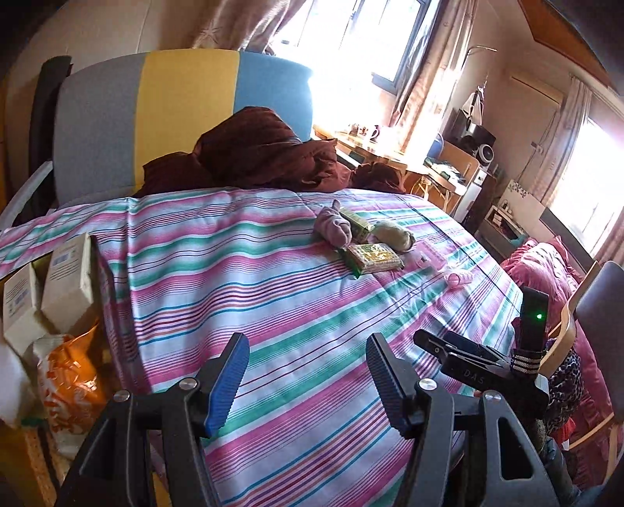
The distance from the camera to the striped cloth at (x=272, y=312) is 25 cm.
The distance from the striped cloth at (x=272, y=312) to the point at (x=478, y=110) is 210 cm.
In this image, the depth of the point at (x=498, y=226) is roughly 202 cm.
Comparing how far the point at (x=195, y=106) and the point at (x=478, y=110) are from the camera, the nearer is the point at (x=195, y=106).
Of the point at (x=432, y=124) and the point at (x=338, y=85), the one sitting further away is the point at (x=432, y=124).
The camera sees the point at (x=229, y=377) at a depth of 9 cm.
